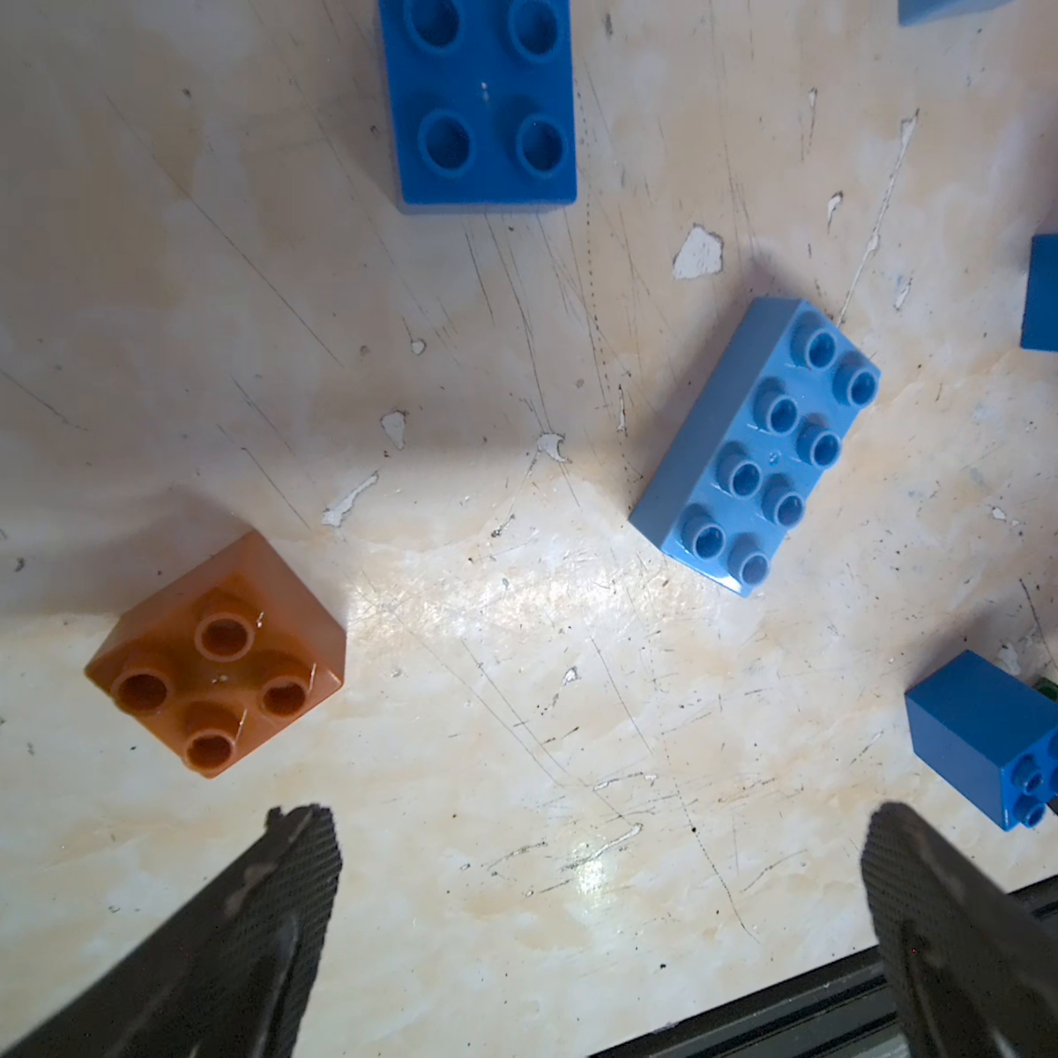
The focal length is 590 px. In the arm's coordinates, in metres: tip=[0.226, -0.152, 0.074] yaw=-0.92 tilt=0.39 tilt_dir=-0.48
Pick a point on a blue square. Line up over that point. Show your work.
Blue square: pixel (477, 56)
Where the gripper would land: (506, 640)
Error right in the image: about -0.004 m
Error up in the image: about 0.114 m
Image right, in the arm's axes = (cos(yaw), sin(yaw)) = (cos(-0.92), sin(-0.92)) = (0.606, -0.796)
Image up, in the arm's axes = (-sin(yaw), cos(yaw)) = (0.796, 0.606)
Move = error right * image right + error up * image up = -0.004 * (0.606, -0.796) + 0.114 * (0.796, 0.606) = (0.088, 0.072) m
New position = tip + move = (0.226, -0.152) + (0.088, 0.072) = (0.314, -0.080) m
Length of the move = sqrt(0.088^2 + 0.072^2) = 0.114 m
Already lined up (within 0.02 m)? 0.114 >= 0.02, so no
